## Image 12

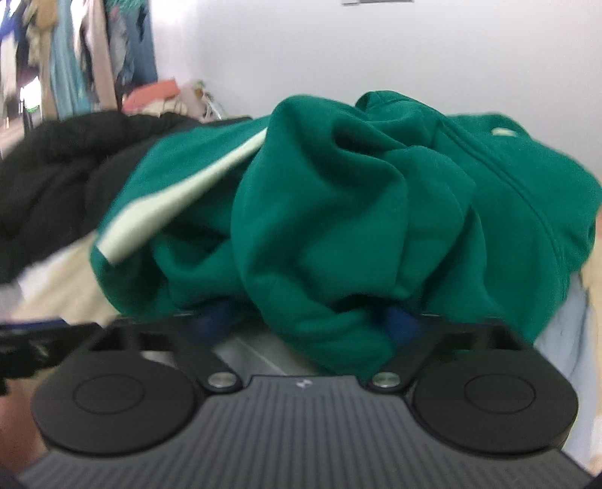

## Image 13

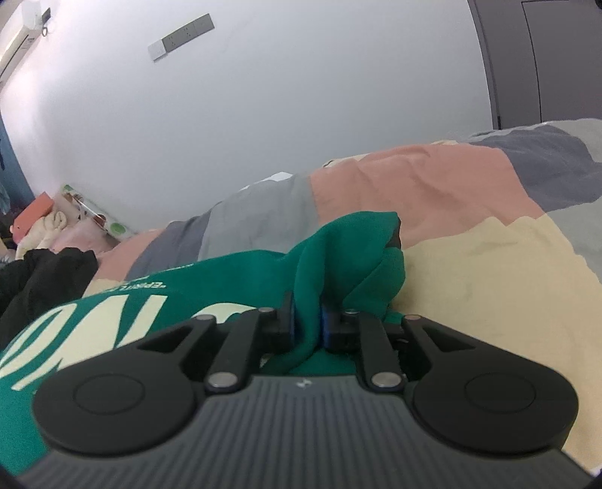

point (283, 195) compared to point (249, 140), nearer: Point (283, 195)
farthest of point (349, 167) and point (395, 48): Point (395, 48)
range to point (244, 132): 1180 mm
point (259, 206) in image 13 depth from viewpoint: 315 mm
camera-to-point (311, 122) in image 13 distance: 1168 mm
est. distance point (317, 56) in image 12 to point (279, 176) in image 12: 1380 mm
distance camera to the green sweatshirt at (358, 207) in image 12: 114 mm
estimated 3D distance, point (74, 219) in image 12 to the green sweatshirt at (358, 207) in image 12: 388 mm
